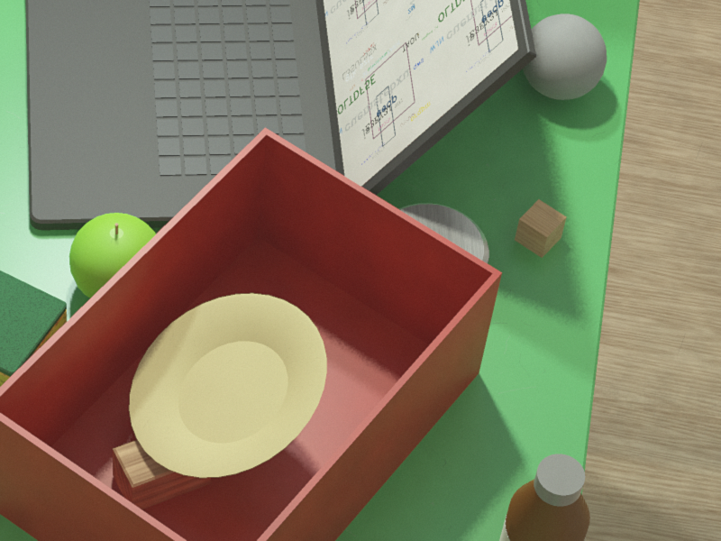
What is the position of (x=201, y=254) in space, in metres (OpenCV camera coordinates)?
(-0.112, -0.011, 1.644)

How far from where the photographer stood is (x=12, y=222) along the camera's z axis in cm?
171.3

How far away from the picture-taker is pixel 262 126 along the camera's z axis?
177.3 cm

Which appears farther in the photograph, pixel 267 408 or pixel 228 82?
pixel 228 82

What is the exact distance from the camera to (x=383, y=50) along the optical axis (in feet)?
5.750

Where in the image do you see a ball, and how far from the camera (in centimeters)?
[566, 57], 178.2 centimeters

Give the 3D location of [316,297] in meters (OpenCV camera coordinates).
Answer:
(-0.032, 0.019, 1.693)

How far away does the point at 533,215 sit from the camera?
172.8cm

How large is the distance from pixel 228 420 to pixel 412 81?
0.309 m

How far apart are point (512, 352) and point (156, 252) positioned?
0.280 m

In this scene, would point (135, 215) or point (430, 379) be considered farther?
point (135, 215)

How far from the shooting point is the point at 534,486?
4.740ft

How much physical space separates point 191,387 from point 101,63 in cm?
33.3

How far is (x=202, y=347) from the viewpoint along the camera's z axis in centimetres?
159.4

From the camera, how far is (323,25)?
1835mm

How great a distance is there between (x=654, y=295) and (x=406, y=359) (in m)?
1.148

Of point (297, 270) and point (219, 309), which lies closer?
point (219, 309)

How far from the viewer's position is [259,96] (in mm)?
1791
